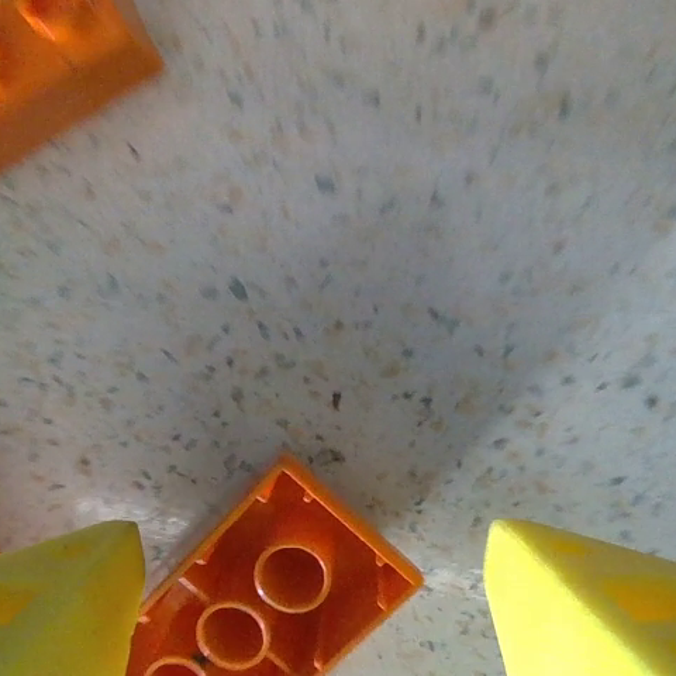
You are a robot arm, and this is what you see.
- What two moves in the plane at right angles to the fingers would put the TCP in line with the upside-down orange brick @ (275,592)?
- left 0.006 m; down 0.005 m
- the depth at the upside-down orange brick @ (275,592)?
- ~0.092 m
